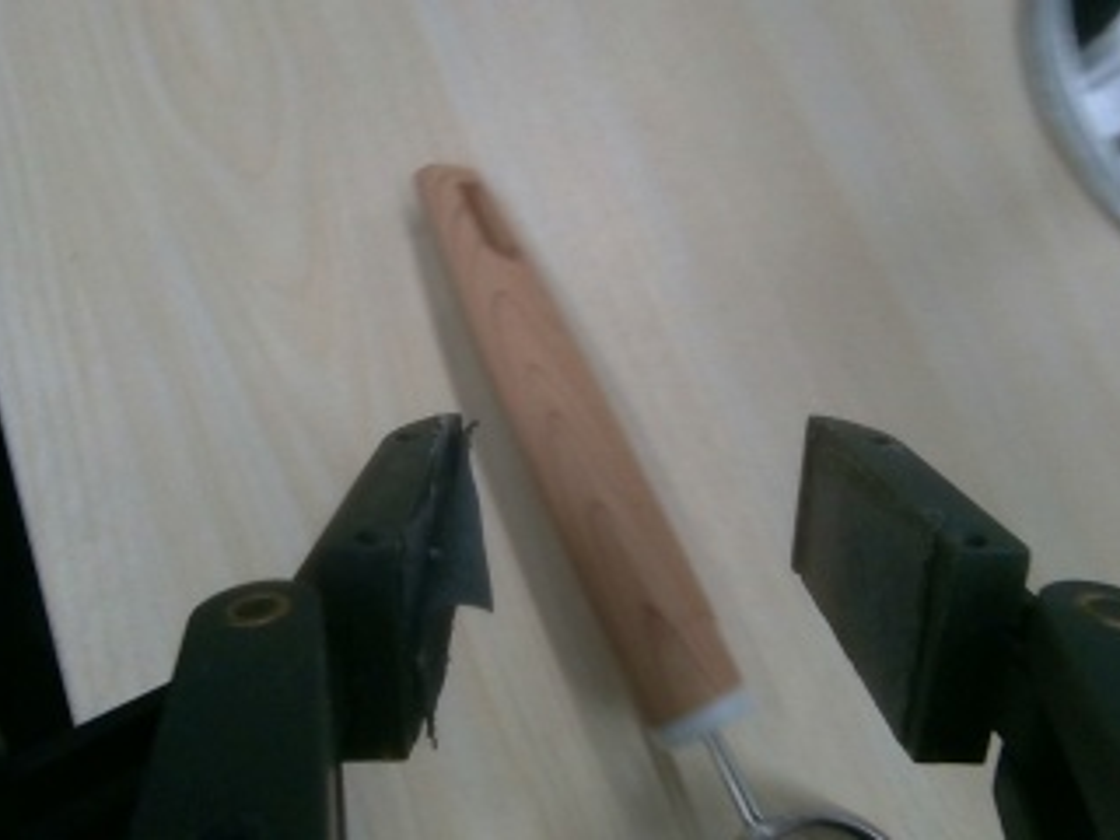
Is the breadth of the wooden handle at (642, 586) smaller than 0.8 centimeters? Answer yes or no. No
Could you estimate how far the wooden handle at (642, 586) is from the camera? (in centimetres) I'd say 14.0 centimeters.
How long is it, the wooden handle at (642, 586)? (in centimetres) It's about 12.6 centimeters long.
